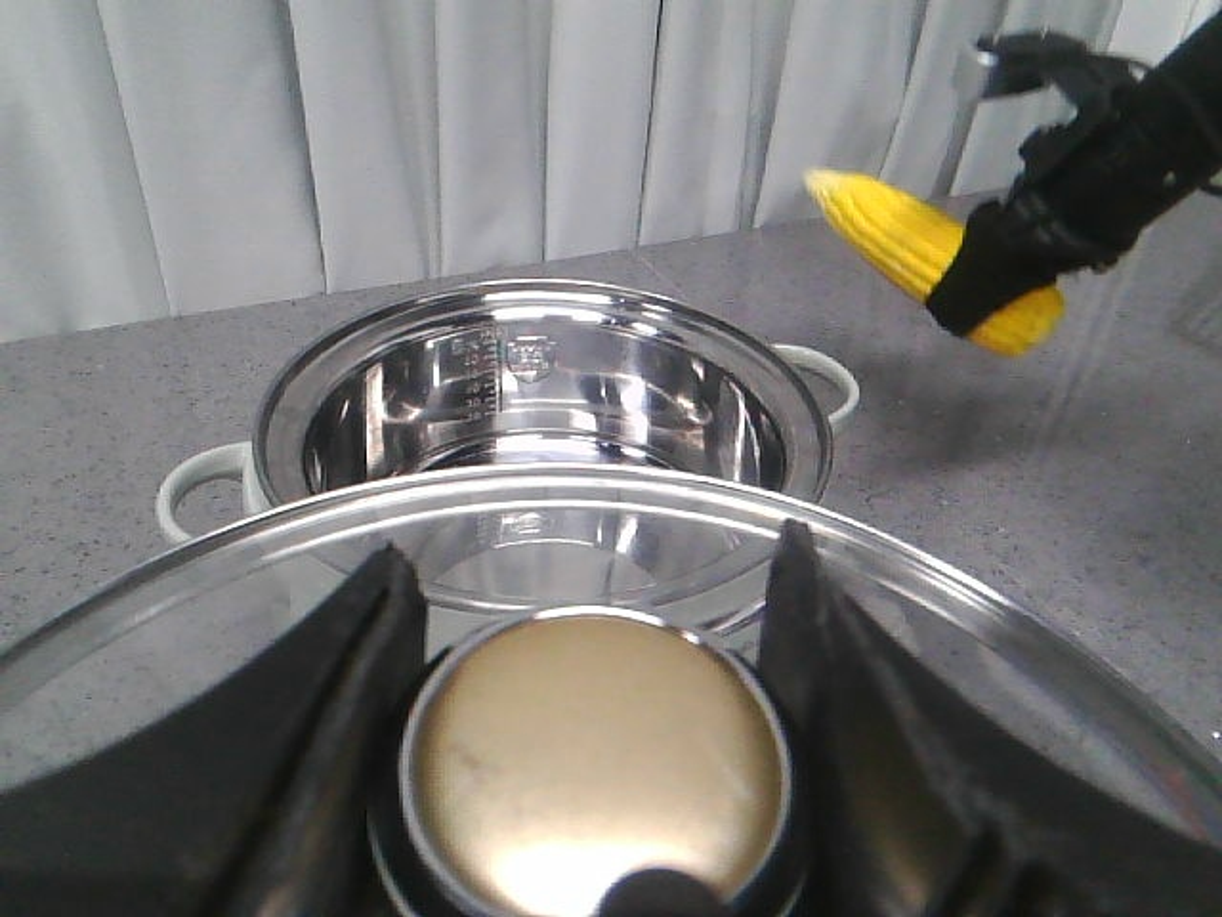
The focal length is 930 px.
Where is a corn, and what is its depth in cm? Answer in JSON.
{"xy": [905, 237], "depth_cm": 52.8}
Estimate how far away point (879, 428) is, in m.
0.64
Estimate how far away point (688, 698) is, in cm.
9.7
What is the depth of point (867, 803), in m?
0.08
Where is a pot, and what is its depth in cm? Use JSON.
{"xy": [506, 371], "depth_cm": 49.0}
